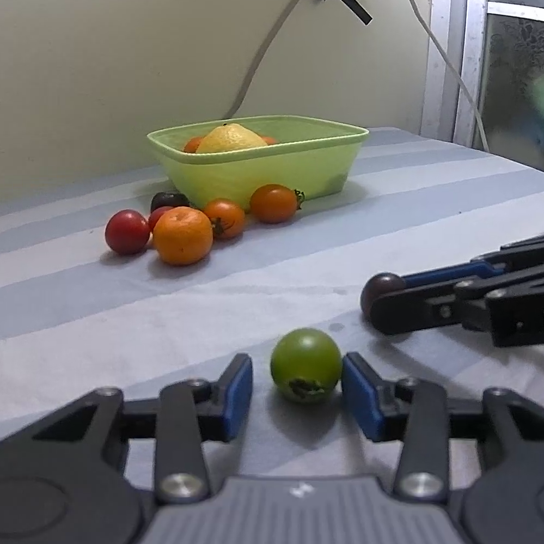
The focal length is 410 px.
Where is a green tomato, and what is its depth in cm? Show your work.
Location: (306, 373)
Edges: (306, 328), (306, 403)
Apparent size = 403 - 328 = 75 px
True size: about 2.9 cm
Distance = focal length * true size / apparent size = 410 * 2.9 / 75 = 15.9 cm
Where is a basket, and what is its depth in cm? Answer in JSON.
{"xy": [281, 171], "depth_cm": 31.1}
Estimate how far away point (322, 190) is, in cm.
35.5
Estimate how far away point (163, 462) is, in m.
0.066
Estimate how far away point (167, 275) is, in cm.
24.4
